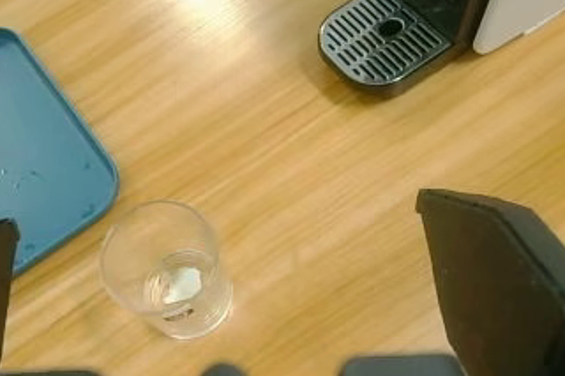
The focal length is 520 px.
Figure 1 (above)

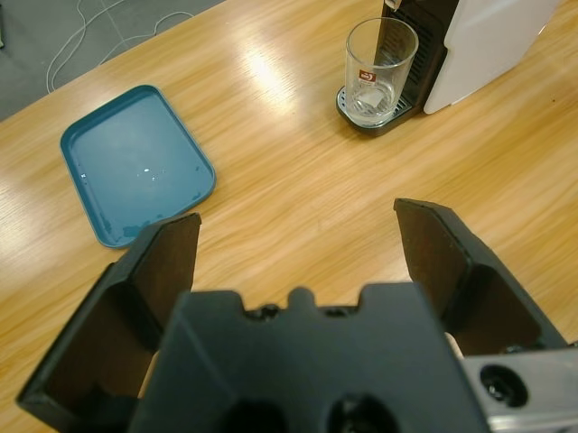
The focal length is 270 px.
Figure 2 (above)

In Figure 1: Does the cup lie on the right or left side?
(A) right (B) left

(B)

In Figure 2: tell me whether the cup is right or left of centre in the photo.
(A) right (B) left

(A)

